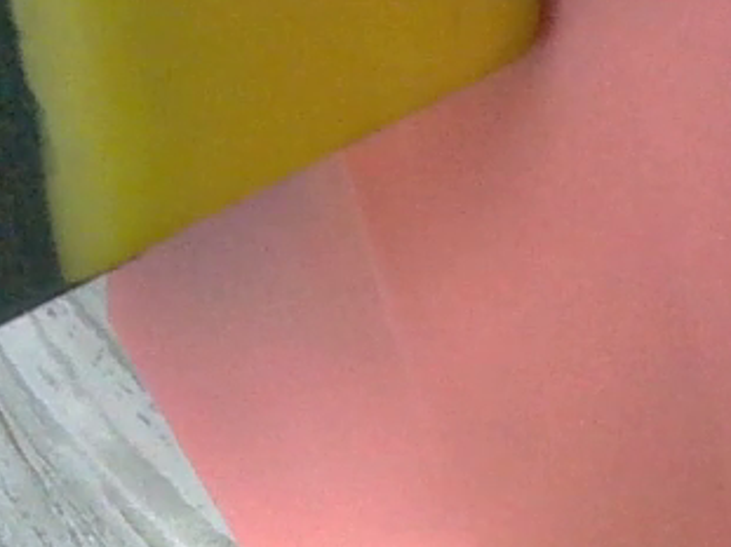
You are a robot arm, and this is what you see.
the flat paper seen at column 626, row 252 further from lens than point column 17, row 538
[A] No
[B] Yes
A
